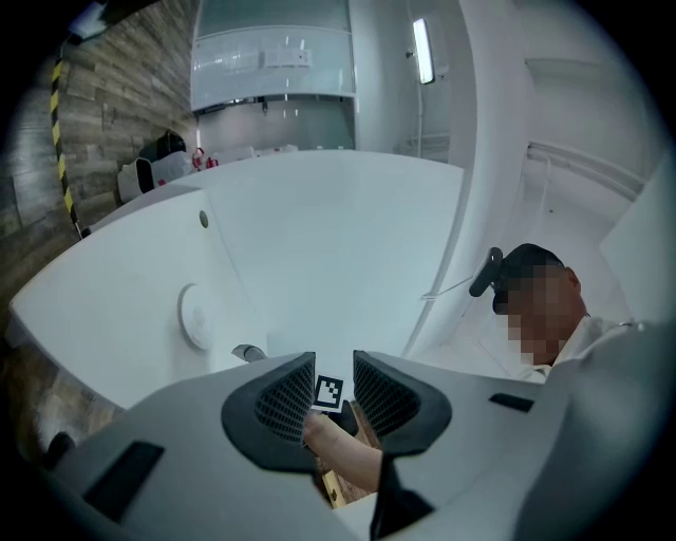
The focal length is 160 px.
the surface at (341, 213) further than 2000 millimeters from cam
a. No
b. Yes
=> a. No
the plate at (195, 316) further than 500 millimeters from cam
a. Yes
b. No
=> b. No
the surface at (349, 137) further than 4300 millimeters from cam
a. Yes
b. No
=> b. No
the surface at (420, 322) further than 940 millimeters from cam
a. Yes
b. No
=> a. Yes
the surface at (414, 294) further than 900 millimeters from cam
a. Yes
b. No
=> a. Yes
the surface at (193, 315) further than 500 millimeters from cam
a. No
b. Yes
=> a. No
